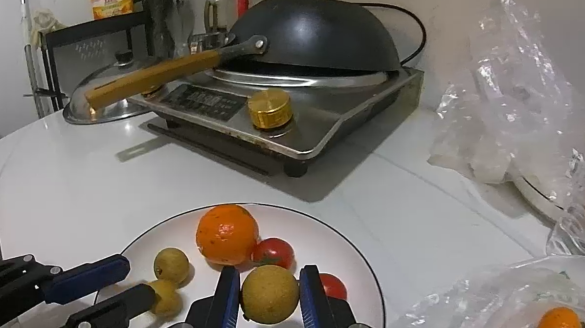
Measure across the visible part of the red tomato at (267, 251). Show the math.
Physical span ≈ 2.7 cm
Edges: (253, 249), (293, 255)
Apparent span = √((293 − 253)² + (255 − 249)²) = 40 px
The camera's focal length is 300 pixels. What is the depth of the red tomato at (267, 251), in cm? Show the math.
Distance = focal length × physical span / apparent span = 300 × 2.7 / 40 = 20.2 cm
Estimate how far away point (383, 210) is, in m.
0.281
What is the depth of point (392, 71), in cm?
41.3
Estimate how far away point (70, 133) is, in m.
0.466
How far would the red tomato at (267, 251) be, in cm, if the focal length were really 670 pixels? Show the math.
Distance = focal length × physical span / apparent span = 670 × 2.7 / 40 = 45.2 cm
